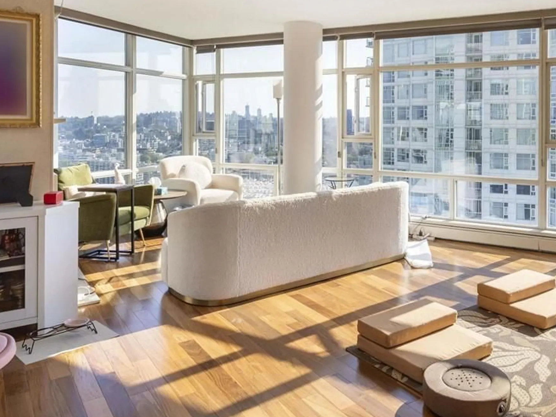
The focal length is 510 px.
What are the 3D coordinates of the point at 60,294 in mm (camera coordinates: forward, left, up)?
(3985, 1394, -529)

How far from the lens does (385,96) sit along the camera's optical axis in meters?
6.52

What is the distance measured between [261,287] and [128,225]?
2162mm

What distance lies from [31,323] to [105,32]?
4528 mm

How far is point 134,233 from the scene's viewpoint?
646 centimetres

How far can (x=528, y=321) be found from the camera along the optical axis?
11.4ft

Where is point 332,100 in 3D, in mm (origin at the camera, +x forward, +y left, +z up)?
(7053, -793, 1551)

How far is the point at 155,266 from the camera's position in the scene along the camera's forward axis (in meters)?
5.57

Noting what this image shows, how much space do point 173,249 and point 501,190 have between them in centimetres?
373

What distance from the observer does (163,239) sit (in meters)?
6.48

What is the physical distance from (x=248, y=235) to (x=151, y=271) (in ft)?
5.02

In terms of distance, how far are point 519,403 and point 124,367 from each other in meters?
2.23

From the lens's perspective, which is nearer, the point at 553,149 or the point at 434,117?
the point at 553,149

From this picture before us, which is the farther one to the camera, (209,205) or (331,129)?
(331,129)

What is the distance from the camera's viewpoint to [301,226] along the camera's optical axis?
4526 millimetres

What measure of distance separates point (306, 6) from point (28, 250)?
3438 mm

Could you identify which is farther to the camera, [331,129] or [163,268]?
[331,129]

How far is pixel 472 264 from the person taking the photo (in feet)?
16.5

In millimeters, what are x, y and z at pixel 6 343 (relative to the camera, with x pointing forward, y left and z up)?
(2168, 919, -447)

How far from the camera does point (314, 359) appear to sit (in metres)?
3.28

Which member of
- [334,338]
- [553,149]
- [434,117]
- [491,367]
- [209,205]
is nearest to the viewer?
[491,367]

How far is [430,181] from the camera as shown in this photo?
20.8 ft

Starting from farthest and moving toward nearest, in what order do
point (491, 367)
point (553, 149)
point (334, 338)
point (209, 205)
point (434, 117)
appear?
point (434, 117)
point (553, 149)
point (209, 205)
point (334, 338)
point (491, 367)
